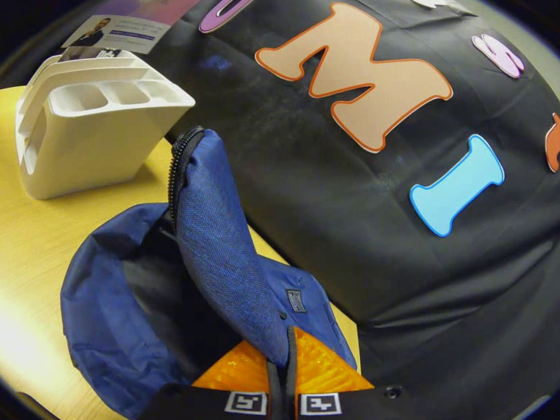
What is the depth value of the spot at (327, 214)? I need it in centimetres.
53.7
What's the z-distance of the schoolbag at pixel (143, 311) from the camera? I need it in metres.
0.171
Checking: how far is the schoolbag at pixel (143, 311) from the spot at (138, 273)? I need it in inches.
1.7
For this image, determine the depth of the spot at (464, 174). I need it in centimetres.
42.6
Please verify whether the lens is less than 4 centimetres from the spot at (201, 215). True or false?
false
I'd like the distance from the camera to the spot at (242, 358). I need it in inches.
3.4
